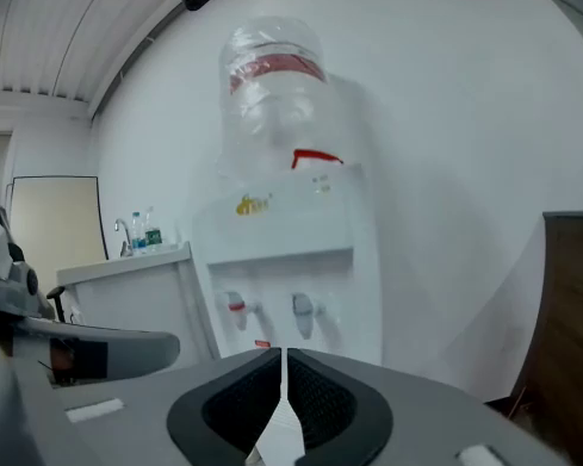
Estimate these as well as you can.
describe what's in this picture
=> A white water dispenser with a big clear bottle on top stands against a white wall, with black gripper fingers in the foreground and a counter with a faucet and small bottles to the left.
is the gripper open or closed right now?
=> The gripper looks closed or nearly closed, with the finger tips almost touching.
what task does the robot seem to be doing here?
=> Unclear, possibly getting water from the dispenser
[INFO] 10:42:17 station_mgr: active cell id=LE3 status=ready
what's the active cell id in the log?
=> LE3
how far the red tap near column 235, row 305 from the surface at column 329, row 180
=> 21.3 cm
